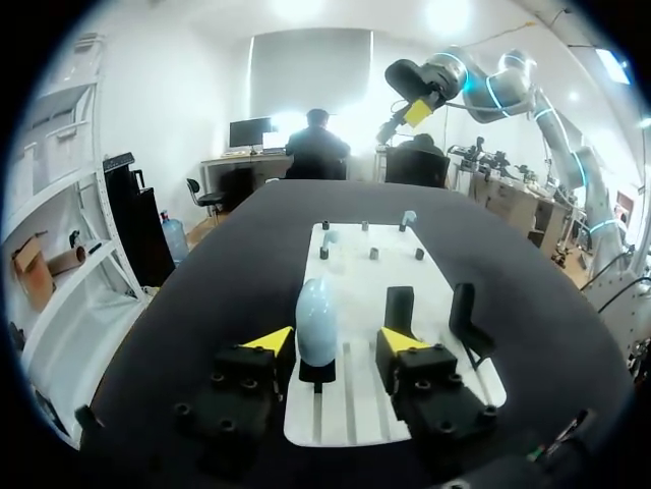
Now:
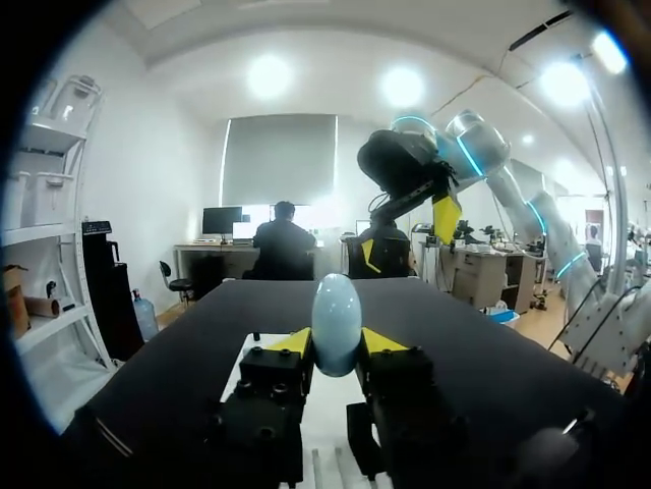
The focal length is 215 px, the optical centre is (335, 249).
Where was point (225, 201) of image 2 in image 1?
[253, 113]
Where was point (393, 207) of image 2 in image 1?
moved
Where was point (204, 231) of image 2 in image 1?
[232, 145]
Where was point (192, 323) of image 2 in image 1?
[244, 220]
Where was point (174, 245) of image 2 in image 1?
[201, 161]
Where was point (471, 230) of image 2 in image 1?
[507, 164]
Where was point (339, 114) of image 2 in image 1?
[374, 30]
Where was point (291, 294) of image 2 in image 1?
[343, 192]
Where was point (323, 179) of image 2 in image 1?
[358, 90]
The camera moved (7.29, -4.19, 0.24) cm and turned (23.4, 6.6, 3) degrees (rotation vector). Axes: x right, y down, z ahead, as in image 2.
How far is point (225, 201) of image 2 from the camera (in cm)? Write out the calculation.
Match in image 1: (253, 113)
Lens distortion: too large to triangulate
Estimated depth ≈ 252.3 cm
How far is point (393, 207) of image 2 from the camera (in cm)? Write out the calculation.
Match in image 1: it moved, so can't triangulate
Estimated depth ≈ 27.4 cm
